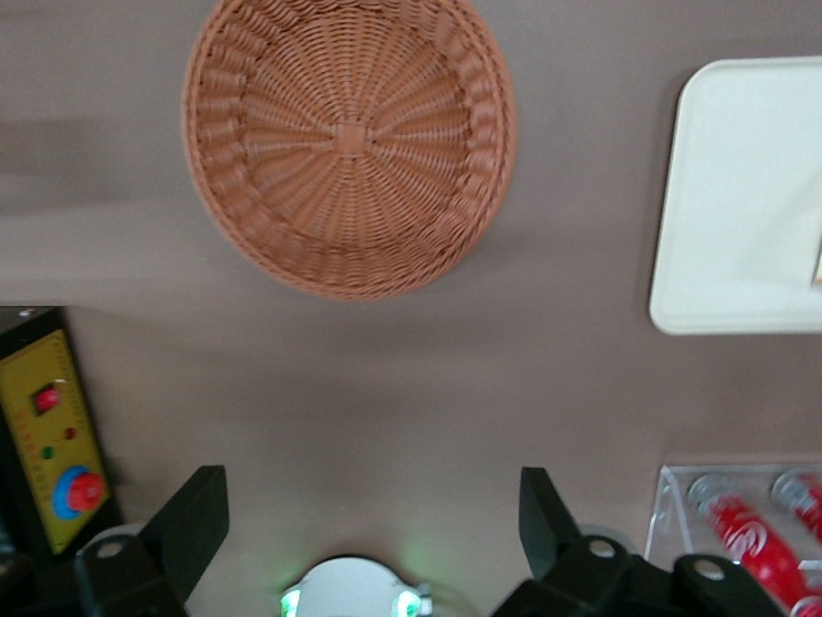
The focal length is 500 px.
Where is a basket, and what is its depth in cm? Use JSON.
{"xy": [349, 129], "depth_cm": 47.4}
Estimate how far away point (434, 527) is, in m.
0.649
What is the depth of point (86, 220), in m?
0.518
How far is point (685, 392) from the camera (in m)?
0.571
